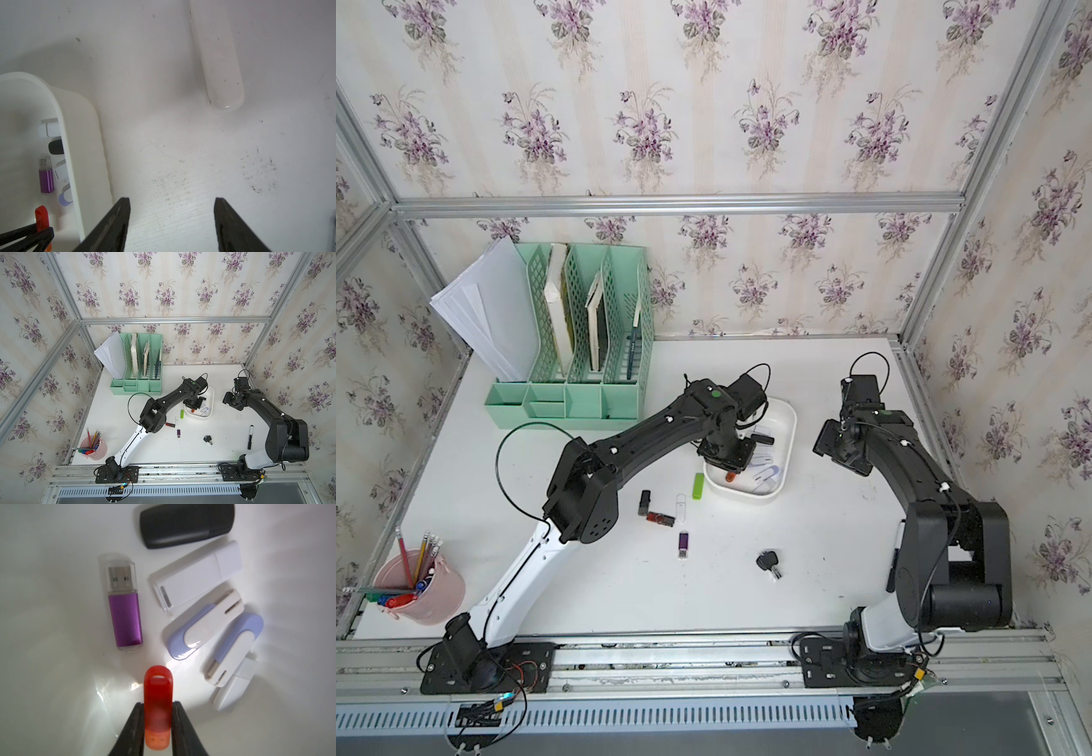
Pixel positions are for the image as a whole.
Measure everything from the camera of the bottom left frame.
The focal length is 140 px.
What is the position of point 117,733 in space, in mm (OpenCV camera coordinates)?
(-45, 86, 123)

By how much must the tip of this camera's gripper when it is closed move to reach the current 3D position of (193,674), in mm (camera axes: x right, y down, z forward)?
(26, -15, 23)

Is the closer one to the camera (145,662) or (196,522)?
(196,522)

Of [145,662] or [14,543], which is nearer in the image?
[14,543]

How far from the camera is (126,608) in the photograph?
0.08 m

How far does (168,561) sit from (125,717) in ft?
0.39

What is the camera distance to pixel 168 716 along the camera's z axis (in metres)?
0.08

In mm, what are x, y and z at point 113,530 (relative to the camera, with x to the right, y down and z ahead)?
(-29, -48, 71)

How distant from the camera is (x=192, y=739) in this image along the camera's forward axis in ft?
0.21

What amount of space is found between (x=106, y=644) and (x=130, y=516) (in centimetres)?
7.2

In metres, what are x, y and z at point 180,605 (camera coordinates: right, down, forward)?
(0.007, -0.014, 0.089)

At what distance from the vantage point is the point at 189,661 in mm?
112

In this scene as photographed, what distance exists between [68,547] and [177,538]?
0.06 meters

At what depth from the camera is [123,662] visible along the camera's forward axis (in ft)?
0.34

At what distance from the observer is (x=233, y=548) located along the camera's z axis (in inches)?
3.32

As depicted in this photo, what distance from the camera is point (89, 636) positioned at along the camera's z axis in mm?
88

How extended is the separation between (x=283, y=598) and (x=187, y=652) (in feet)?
0.25

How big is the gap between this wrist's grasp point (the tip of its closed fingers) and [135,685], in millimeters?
27

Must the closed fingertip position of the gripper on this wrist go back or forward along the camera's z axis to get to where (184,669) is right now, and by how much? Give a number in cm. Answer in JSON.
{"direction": "forward", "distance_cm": 1.9}

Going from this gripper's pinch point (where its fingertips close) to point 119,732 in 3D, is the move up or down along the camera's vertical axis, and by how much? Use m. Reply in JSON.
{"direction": "down", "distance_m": 0.035}

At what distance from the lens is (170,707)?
0.08m

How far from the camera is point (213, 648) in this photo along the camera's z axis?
0.11 metres

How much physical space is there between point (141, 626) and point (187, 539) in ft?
0.18

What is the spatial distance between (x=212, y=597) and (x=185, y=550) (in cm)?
3.3
